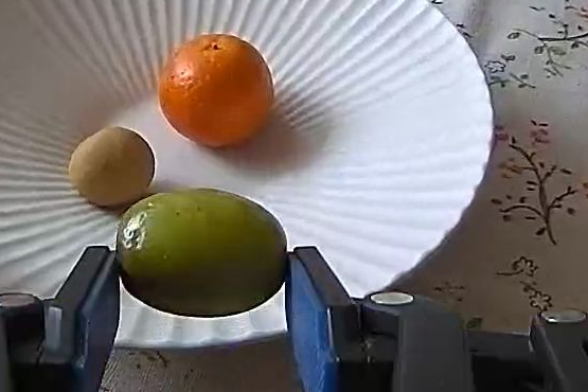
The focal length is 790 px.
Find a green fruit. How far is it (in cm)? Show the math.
Pixel: (203, 253)
Edges: (201, 189), (201, 316)
Apparent span = 316 - 189 = 127 px
Real span ≈ 2.3 cm
Distance from the camera = focal length × real span / apparent span = 790 × 2.3 / 127 = 14.3 cm
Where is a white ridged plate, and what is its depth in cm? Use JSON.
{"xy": [368, 163], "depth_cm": 25.7}
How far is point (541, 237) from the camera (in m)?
0.256
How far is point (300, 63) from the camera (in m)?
0.307
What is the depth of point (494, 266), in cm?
24.8
